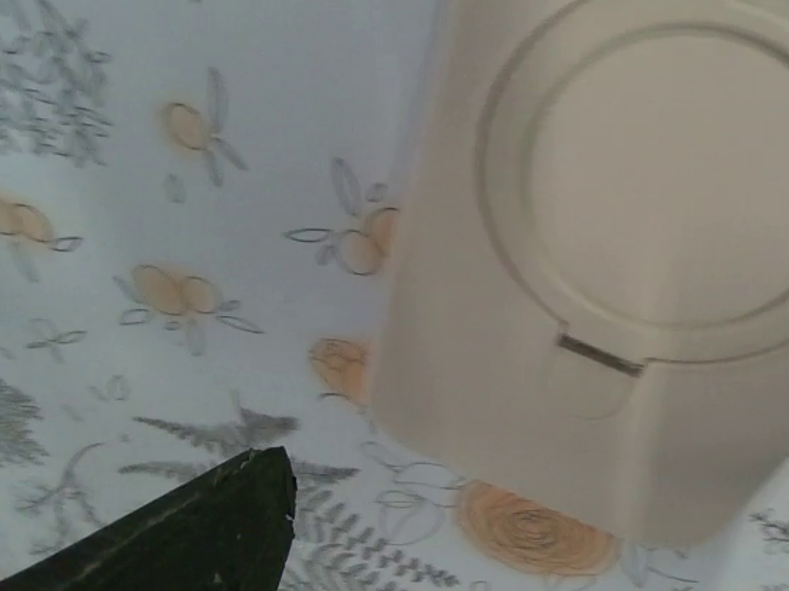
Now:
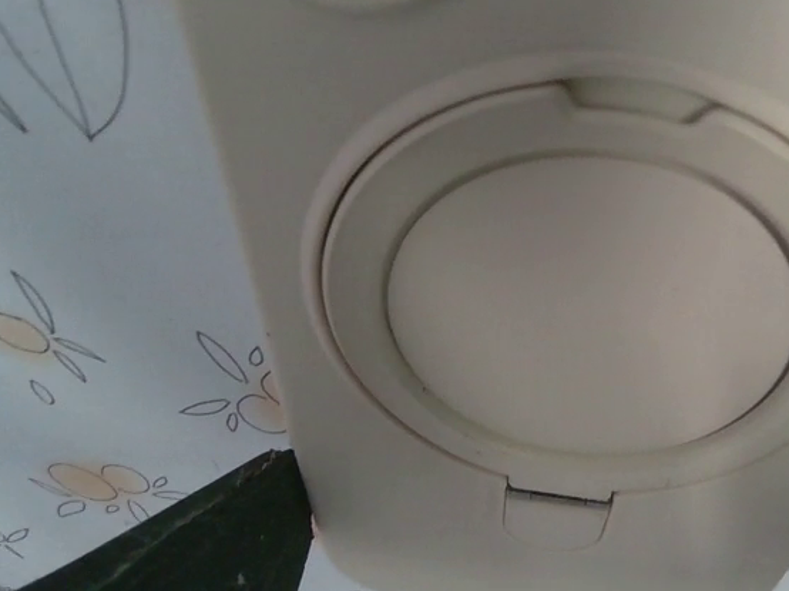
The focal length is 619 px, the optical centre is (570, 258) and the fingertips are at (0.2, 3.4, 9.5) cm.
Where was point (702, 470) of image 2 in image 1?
[731, 352]
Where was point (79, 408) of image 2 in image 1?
[199, 211]
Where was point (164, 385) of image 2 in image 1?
[284, 205]
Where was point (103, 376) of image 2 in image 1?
[237, 184]
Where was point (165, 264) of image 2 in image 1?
[342, 89]
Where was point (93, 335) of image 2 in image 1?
[248, 142]
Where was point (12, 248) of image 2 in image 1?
[229, 47]
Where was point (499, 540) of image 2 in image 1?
[534, 394]
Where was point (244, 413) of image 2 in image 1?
[340, 248]
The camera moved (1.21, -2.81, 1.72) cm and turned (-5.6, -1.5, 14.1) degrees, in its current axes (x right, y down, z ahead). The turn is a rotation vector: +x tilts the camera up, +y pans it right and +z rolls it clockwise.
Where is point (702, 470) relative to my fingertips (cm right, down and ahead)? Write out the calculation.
Same point in image 1: (731, 352)
Lens distortion: small
With the camera's turn undone = (731, 352) rotated by (5.6, 1.5, -14.1) degrees = (758, 248)
Parallax in y = 248 - 470 = -222 px
Pixels from centre = 248 - 258 = -10 px
Depth = (focal length × move down - pixels from centre × move ahead) / parallax = (619 × (-2.81) - (-10) × 1.72) / (-222) = (-1739.39 - (-17.2)) / (-222) = -1722.19 / (-222) = 7.8 cm
Right of the camera = (x - centre x) × depth / focal length = (702 - 570) × 7.8 / 619 = 1.7 cm
Down from the camera = (y - centre y) × depth / focal length = (470 - 258) × 7.8 / 619 = 2.7 cm
Offset = (right, down, depth) - fingertips = (1.7, 2.7, 7.8) - (0.2, 3.4, 9.5) = (1.5, -0.7, -1.7) cm
Between the fingers? maybe
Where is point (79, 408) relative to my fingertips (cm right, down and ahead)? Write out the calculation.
Same point in image 1: (199, 211)
Lens distortion: small
With the camera's turn undone = (199, 211) rotated by (5.6, 1.5, -14.1) degrees = (211, 241)
Parallax in y = 241 - 408 = -167 px
Pixels from centre = 241 - 258 = -17 px
Depth = (focal length × move down - pixels from centre × move ahead) / parallax = (619 × (-2.81) - (-17) × 1.72) / (-167) = (-1739.39 - (-29.24)) / (-167) = -1710.15 / (-167) = 10.2 cm
Right of the camera = (x - centre x) × depth / focal length = (79 - 570) × 10.2 / 619 = -8.1 cm
Down from the camera = (y - centre y) × depth / focal length = (408 - 258) × 10.2 / 619 = 2.5 cm
Offset = (right, down, depth) - fingertips = (-8.1, 2.5, 10.2) - (0.2, 3.4, 9.5) = (-8.3, -0.9, 0.7) cm
Between the fingers? no
